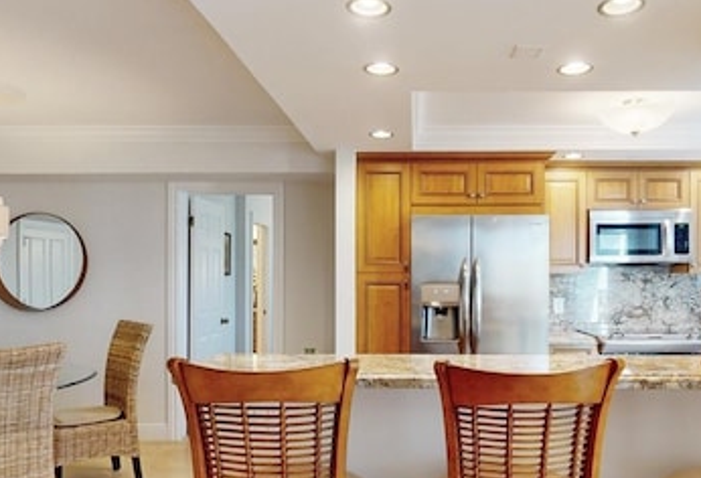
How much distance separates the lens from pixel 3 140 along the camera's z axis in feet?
15.2

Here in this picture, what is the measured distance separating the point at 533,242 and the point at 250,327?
347 centimetres

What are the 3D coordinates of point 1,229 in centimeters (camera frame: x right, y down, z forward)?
(-182, -4, 349)

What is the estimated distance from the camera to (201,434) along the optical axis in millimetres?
1531

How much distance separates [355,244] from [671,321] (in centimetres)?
261

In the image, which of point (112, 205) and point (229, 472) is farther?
point (112, 205)

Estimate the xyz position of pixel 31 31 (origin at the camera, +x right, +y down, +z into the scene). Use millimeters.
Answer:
(-1332, -864, 2847)

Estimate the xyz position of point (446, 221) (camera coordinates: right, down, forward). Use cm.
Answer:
(61, -10, 403)

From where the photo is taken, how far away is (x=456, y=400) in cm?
144

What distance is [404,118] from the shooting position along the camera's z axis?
328 centimetres

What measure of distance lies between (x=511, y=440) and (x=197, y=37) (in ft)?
7.22

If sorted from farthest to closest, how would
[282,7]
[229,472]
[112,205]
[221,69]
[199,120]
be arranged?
[112,205]
[199,120]
[221,69]
[282,7]
[229,472]

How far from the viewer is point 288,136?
454 centimetres

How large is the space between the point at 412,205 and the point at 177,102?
61.2 inches

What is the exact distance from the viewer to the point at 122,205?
5114 millimetres

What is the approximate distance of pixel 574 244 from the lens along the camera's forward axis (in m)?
4.56

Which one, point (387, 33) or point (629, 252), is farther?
point (629, 252)

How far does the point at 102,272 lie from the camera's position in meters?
5.10

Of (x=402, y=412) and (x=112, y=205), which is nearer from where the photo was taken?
(x=402, y=412)

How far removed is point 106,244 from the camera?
16.8 feet

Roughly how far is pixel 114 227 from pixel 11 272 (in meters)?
0.84

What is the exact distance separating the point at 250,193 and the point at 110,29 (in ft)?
7.74

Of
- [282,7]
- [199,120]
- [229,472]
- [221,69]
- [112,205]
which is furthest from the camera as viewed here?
[112,205]
